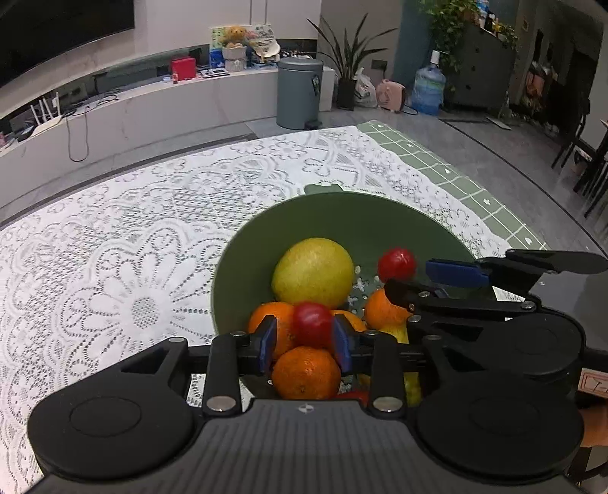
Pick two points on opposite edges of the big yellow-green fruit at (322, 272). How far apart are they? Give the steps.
Physical span ≈ 6.2 cm
Opposite edges: (275, 267), (353, 276)
Span in pixels = √((353 − 275)² + (276 − 267)²) = 79 px
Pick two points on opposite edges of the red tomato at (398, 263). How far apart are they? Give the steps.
Physical span ≈ 3.0 cm
Opposite edges: (377, 266), (416, 262)
Span in pixels = √((416 − 377)² + (266 − 262)²) = 39 px
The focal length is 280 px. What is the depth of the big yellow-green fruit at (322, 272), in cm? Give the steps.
Distance from the camera = focal length × physical span ÷ span in pixels = 280 × 6.2 ÷ 79 = 22.0 cm
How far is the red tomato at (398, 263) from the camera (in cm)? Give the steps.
Distance from the camera = focal length × physical span ÷ span in pixels = 280 × 3.0 ÷ 39 = 21.5 cm
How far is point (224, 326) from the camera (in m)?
0.158
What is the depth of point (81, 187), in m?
1.067
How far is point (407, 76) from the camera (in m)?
2.066
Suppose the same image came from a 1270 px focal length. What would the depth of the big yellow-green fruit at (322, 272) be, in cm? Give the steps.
Distance from the camera = focal length × physical span ÷ span in pixels = 1270 × 6.2 ÷ 79 = 99.7 cm
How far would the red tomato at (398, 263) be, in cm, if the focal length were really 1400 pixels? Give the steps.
Distance from the camera = focal length × physical span ÷ span in pixels = 1400 × 3.0 ÷ 39 = 107.7 cm
